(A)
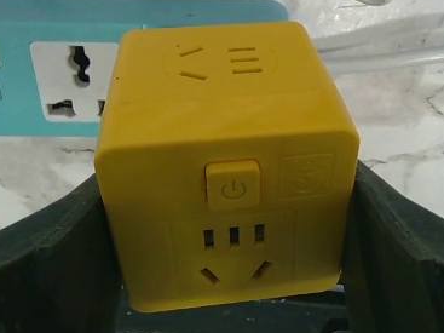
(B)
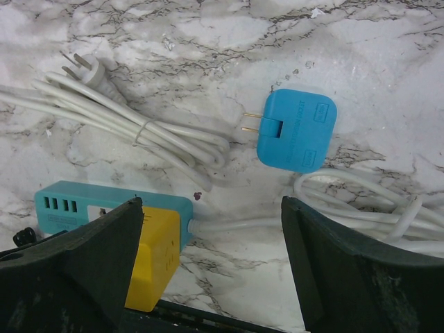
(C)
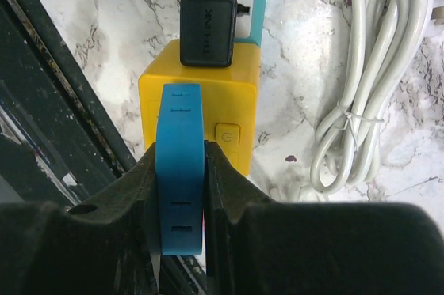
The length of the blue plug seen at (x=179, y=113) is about 7.0 cm.
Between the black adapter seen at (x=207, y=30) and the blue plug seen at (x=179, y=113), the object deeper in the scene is the black adapter.
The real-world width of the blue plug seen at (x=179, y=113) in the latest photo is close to 1.7 cm.
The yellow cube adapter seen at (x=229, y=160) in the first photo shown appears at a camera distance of 10.5 cm.
